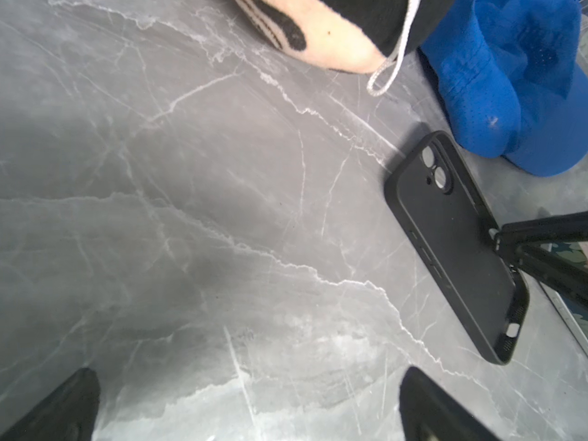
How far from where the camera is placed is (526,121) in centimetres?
28.0

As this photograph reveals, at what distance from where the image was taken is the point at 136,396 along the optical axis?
0.113 metres

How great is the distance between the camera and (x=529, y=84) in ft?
0.971

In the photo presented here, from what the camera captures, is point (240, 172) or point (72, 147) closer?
point (72, 147)

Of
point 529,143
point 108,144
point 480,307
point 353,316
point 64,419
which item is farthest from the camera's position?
point 529,143

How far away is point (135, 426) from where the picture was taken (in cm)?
11.2

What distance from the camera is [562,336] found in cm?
31.5

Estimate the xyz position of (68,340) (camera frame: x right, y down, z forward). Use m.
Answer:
(-0.083, 0.041, 0.103)

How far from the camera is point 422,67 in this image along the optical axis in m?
0.257

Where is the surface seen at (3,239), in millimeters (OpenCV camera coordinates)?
(-103, 6, 95)

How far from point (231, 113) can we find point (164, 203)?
0.057 m

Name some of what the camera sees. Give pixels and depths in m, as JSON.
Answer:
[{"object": "table", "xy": [68, 171], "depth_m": 0.109}]

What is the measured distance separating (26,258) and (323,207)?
13.8 centimetres

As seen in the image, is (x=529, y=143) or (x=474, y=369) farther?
(x=529, y=143)

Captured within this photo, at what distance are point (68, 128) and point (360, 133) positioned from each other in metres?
0.164

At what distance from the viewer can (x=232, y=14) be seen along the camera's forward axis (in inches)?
6.43

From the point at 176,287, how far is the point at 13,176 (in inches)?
2.87

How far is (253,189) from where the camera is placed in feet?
0.507
